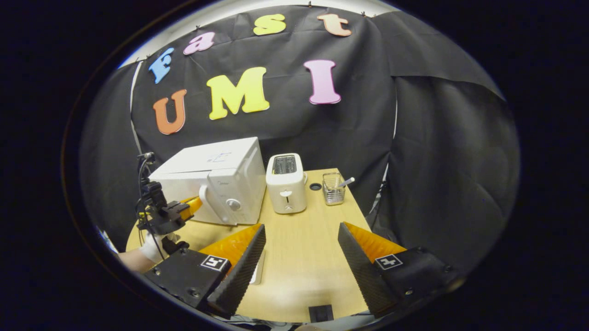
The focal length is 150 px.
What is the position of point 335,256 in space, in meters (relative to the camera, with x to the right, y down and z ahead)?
(0.108, 0.280, 0.338)

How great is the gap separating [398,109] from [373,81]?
0.23m

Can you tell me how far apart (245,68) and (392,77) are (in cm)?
84.9

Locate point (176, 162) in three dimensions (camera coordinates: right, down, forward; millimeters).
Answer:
(-474, -27, 443)

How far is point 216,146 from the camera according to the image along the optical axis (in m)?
0.55

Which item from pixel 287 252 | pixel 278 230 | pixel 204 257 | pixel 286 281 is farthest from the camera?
pixel 278 230

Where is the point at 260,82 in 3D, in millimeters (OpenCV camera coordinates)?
(-196, -523, 651)

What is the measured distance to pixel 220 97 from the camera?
66.6 cm

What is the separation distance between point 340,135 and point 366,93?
1.090ft

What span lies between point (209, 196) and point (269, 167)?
251 millimetres

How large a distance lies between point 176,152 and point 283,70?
0.90 meters

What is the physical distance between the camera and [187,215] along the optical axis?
0.877ft

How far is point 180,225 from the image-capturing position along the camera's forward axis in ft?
0.75

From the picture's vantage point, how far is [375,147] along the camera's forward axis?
0.81 m

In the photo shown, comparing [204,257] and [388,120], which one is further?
[388,120]

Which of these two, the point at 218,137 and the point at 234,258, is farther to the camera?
the point at 218,137

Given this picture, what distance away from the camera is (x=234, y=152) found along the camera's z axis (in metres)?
0.47

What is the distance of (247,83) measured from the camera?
2.122 ft

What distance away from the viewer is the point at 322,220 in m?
0.47

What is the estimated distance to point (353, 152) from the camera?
839 mm

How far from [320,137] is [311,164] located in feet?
0.62

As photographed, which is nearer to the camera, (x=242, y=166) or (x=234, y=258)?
(x=234, y=258)

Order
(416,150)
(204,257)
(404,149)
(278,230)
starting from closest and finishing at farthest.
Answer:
1. (204,257)
2. (278,230)
3. (416,150)
4. (404,149)
